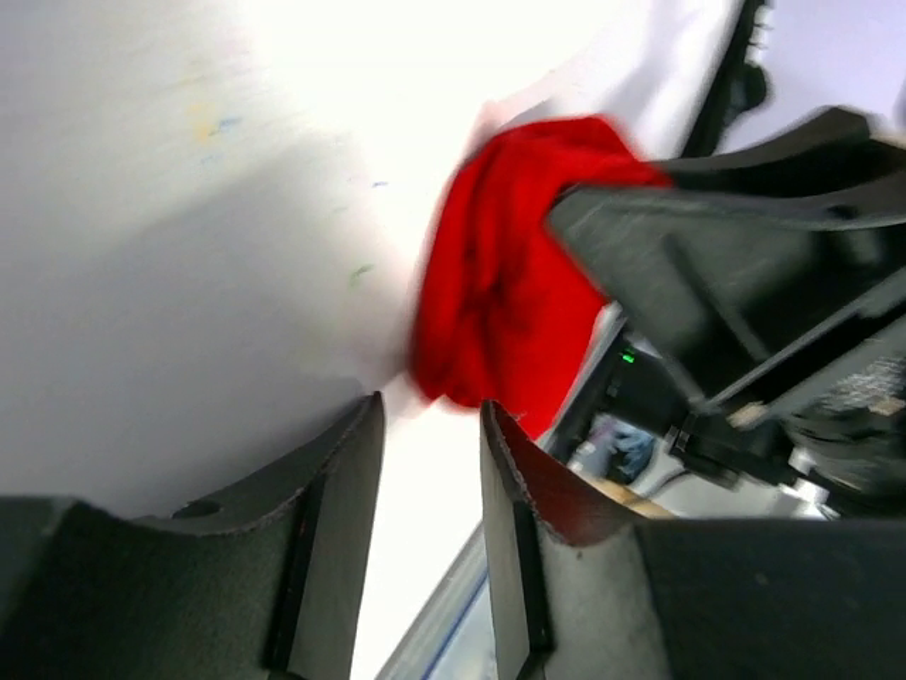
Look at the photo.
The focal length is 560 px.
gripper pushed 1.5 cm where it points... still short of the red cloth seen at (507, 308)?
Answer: yes
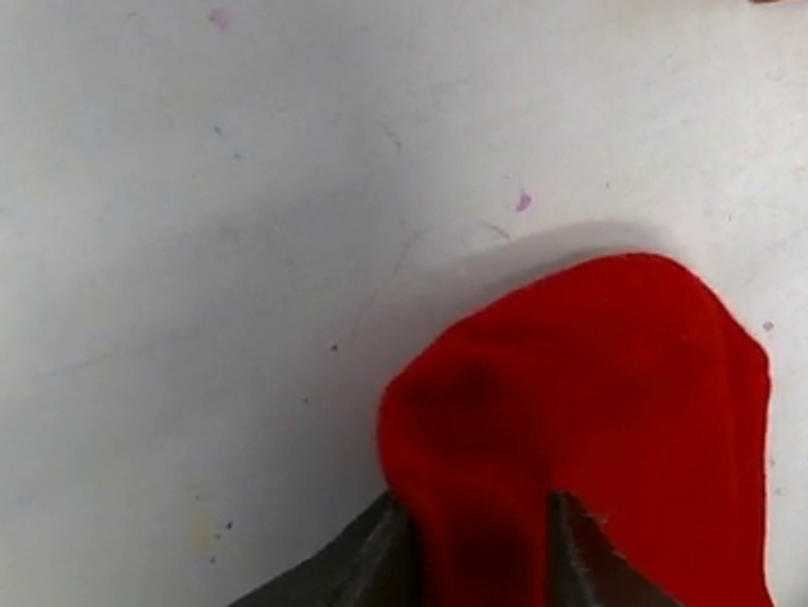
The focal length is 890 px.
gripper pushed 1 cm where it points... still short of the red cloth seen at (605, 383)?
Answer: yes
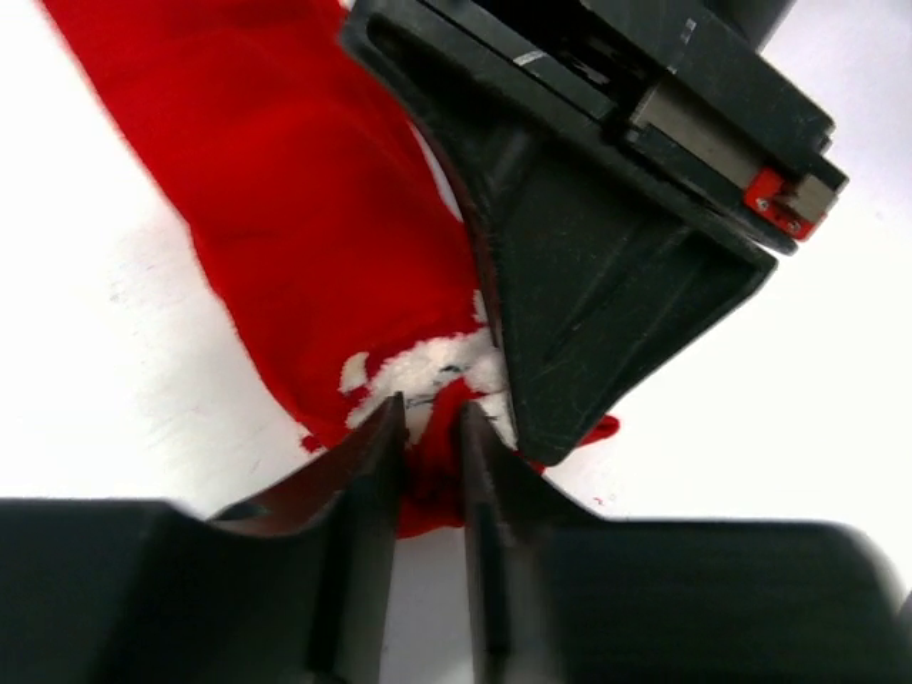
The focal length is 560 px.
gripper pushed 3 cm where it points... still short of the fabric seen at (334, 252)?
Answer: yes
